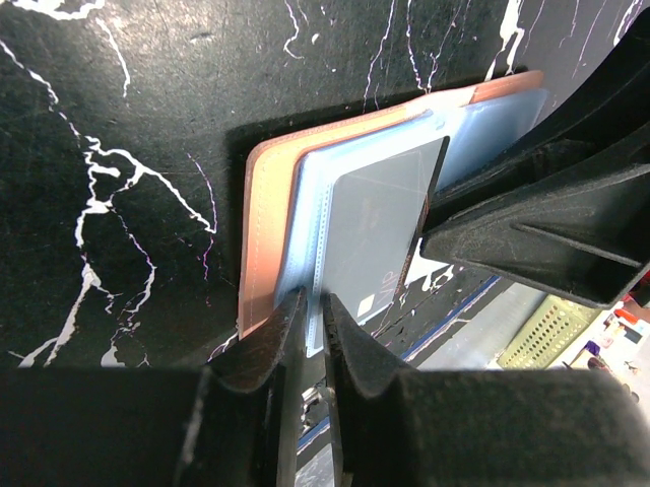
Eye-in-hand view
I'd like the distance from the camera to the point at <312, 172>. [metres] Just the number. 0.107
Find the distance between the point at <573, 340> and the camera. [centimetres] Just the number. 74.5
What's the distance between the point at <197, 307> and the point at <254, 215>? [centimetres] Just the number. 3.8
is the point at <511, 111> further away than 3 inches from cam yes
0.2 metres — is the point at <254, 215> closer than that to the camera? yes
